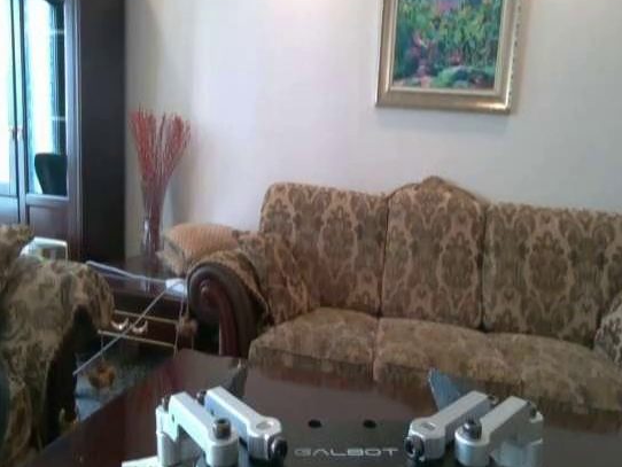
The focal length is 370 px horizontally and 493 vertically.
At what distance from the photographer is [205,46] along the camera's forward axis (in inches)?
103.58

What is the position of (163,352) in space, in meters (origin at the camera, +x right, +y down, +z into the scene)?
(-0.736, 0.448, 1.851)

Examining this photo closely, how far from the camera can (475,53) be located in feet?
7.481

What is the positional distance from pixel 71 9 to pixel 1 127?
0.777m

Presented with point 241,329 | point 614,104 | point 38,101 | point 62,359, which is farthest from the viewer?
point 38,101

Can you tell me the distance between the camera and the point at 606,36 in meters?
2.146

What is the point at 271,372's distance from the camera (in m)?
1.144

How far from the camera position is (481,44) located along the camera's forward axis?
226.8cm

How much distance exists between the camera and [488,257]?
6.594 feet

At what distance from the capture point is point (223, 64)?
2.613 meters

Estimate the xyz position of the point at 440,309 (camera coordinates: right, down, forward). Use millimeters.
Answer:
(699, 309, 2002)

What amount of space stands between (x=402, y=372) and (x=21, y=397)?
127.5 centimetres

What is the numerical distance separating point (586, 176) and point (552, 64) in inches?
20.97

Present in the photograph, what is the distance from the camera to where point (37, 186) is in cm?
248.2

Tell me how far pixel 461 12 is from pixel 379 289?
135.5 cm

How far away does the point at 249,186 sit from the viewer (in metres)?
2.606

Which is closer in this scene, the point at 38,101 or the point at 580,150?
the point at 580,150

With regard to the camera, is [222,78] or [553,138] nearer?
[553,138]

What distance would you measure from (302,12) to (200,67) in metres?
0.763

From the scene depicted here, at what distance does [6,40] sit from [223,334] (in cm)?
215.5

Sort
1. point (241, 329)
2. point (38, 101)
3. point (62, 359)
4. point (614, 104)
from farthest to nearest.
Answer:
point (38, 101) → point (614, 104) → point (241, 329) → point (62, 359)

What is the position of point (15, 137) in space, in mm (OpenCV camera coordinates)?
(-1898, -463, 2425)

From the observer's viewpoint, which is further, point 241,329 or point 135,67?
point 135,67
